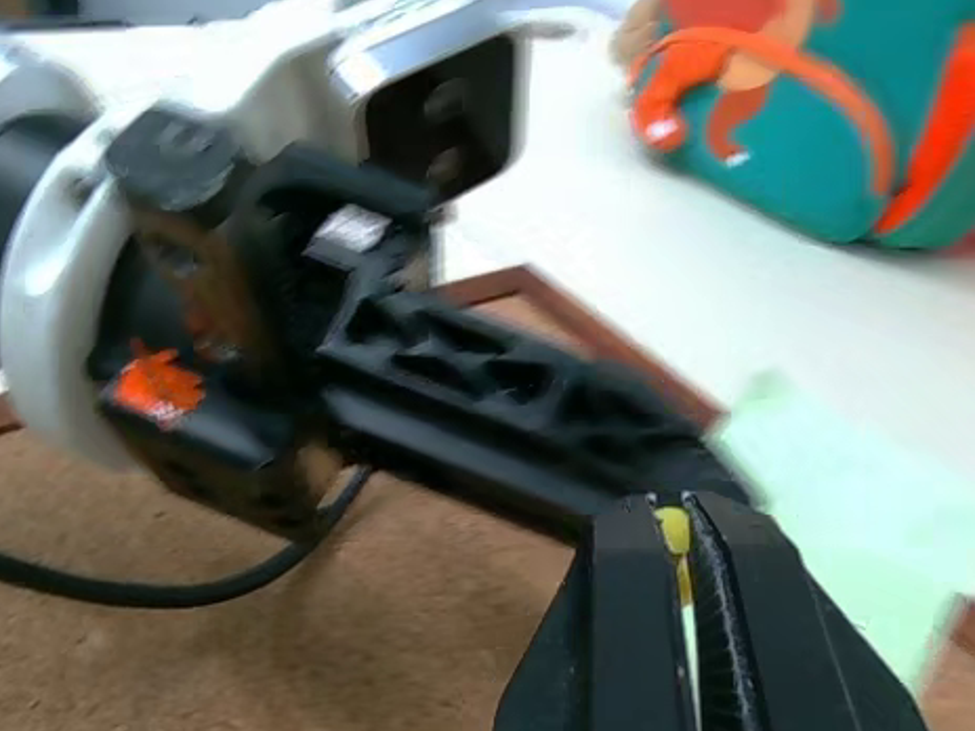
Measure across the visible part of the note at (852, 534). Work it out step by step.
True size ≈ 5.0 cm
Edge pixels: (723, 459), (960, 598)
Size in pixels = √((960 − 723)² + (598 − 459)²) = 275 px
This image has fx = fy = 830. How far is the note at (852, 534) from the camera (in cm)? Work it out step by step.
Depth = focal length × true size / size in pixels = 830 × 5.0 / 275 = 15.1 cm
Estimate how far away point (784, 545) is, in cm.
8.1
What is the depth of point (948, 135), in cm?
42.4
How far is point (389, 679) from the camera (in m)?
0.205
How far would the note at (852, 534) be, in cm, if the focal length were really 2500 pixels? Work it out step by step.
Depth = focal length × true size / size in pixels = 2500 × 5.0 / 275 = 45.5 cm
